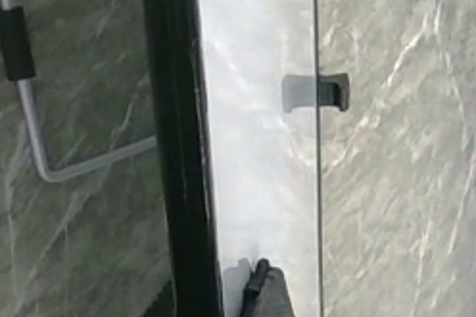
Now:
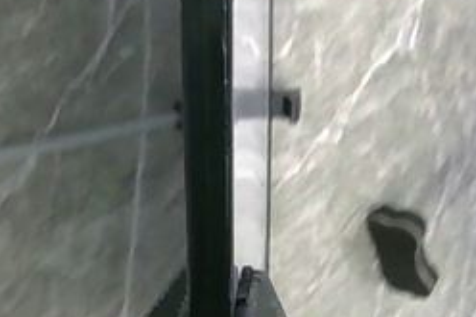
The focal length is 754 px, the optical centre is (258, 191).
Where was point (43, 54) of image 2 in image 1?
[115, 53]
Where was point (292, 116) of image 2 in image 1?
[342, 103]
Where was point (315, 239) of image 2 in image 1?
[361, 224]
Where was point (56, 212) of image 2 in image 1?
[133, 210]
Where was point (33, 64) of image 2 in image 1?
[107, 62]
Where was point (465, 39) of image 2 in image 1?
out of view
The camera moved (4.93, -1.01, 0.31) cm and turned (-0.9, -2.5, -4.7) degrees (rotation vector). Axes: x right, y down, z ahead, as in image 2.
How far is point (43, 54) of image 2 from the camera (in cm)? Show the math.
Match in image 1: (115, 53)
Lens distortion: small
With the camera's turn undone = (115, 53) rotated by (0.9, 2.5, 4.7) degrees = (161, 32)
Disparity in x = 161 - 43 = 118 px
Pixels from centre = 161 - 258 = -97 px
Depth = (focal length · move right - pixels from centre · move ahead) / disparity = (754 · 4.93 - (-97) · 0.31) / 118 = (3717.22 - (-30.07)) / 118 = 3747.29 / 118 = 31.8 cm
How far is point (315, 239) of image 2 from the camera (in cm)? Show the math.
Match in image 1: (361, 224)
Lens distortion: small
With the camera's turn undone = (361, 224) rotated by (0.9, 2.5, 4.7) degrees = (392, 222)
Disparity in x = 392 - 315 = 77 px
Pixels from centre = 392 - 258 = 134 px
Depth = (focal length · move right - pixels from centre · move ahead) / disparity = (754 · 4.93 - 134 · 0.31) / 77 = (3717.22 - 41.54) / 77 = 3675.68 / 77 = 47.7 cm
